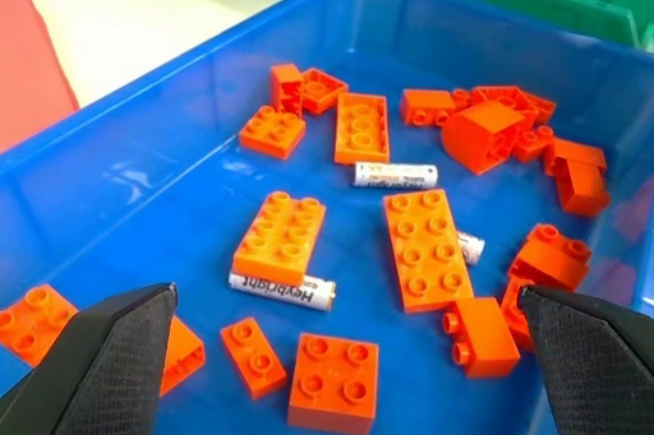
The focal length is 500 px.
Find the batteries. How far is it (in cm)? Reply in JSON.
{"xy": [282, 291], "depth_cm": 22.0}
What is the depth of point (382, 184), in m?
0.276
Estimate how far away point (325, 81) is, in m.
0.328
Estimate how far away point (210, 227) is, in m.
0.252
